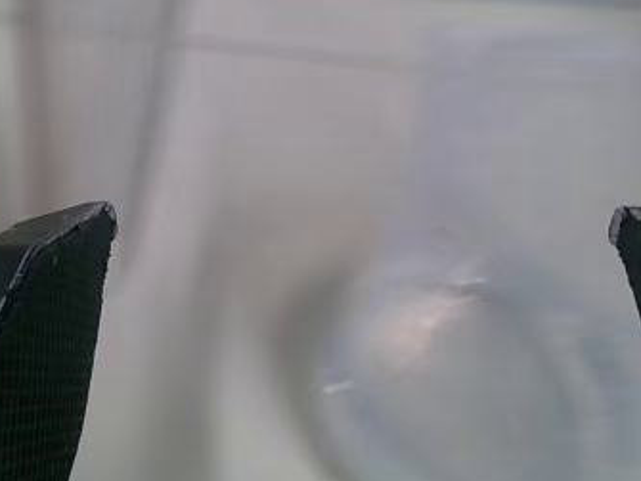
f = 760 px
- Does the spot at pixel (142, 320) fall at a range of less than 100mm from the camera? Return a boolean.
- False
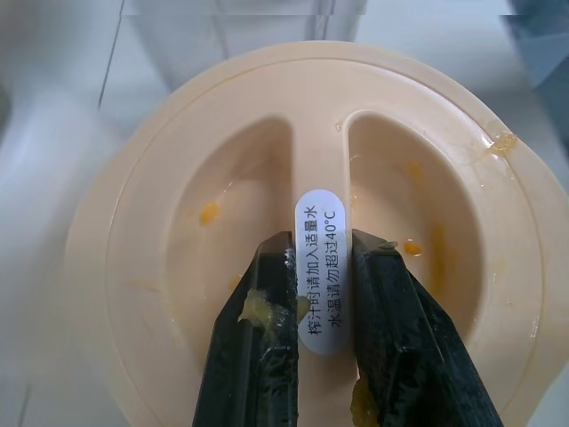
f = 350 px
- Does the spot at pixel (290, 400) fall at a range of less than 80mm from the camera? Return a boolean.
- True
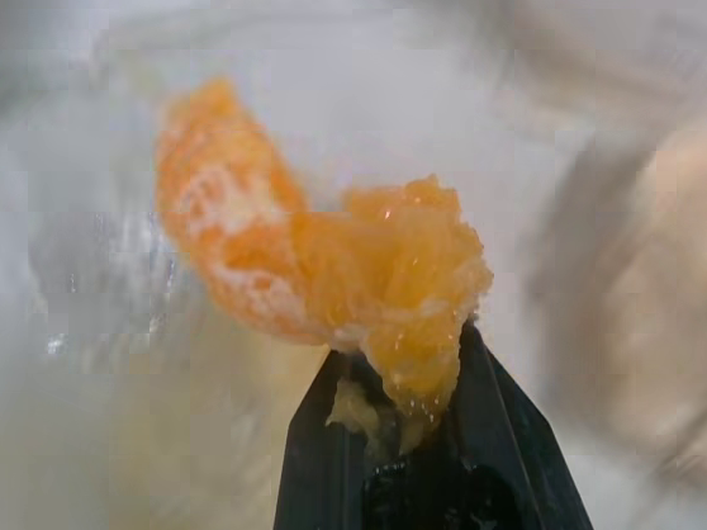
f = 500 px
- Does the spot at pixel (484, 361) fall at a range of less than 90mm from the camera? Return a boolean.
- True
